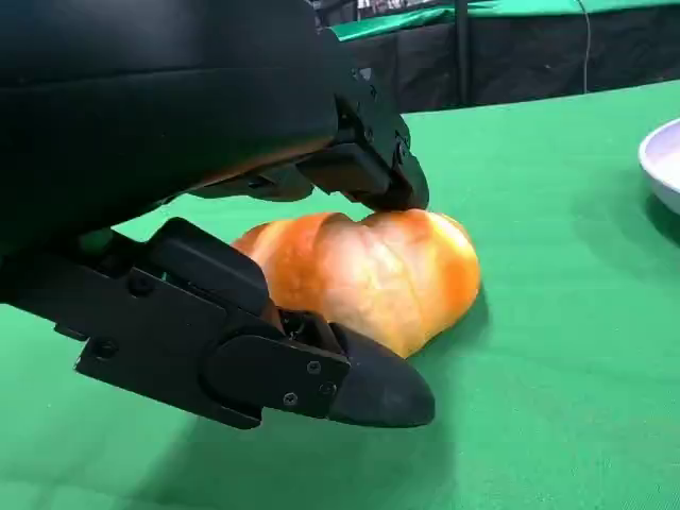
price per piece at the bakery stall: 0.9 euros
Query: How far into the scene is the bread at pixel (x=372, y=276), counting from the camera? Report lengths in inches. A rough figure will do. Just the number.
Result: 5
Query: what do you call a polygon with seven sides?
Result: a seven-sided polygon is called a heptagon.
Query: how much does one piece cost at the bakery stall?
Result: 0.9 euros
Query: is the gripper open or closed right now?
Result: it's open, with a clear gap between the two fingers.
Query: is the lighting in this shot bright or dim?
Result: fairly bright
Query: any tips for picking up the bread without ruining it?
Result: grip it gently around the sides so it doesn't get squashed.
